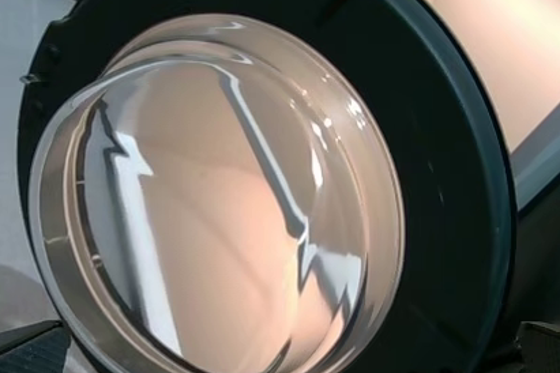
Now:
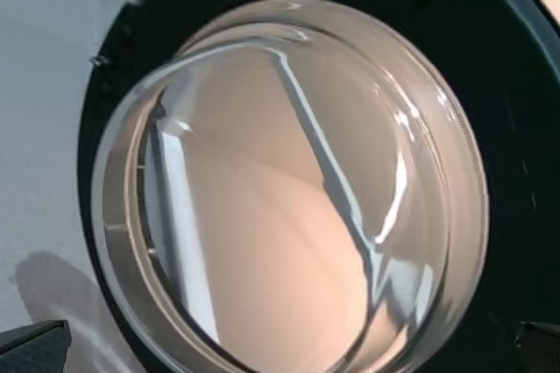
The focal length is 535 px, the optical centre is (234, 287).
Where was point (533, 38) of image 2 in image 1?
[428, 50]
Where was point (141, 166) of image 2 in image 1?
[80, 181]
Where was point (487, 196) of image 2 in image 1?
[400, 196]
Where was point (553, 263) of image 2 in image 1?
[464, 255]
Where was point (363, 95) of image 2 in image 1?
[279, 107]
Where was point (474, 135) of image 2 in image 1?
[385, 140]
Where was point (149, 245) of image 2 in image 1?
[94, 257]
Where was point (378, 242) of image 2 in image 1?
[305, 245]
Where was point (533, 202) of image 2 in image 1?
[442, 199]
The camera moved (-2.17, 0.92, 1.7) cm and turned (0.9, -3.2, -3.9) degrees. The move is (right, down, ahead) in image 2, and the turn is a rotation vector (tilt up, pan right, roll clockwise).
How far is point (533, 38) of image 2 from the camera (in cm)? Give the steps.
Match in image 1: (428, 50)
Lens distortion: too large to triangulate
Depth: about 26.6 cm
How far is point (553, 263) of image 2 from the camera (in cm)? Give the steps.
Match in image 1: (464, 255)
Lens distortion: too large to triangulate
Depth: about 29.7 cm
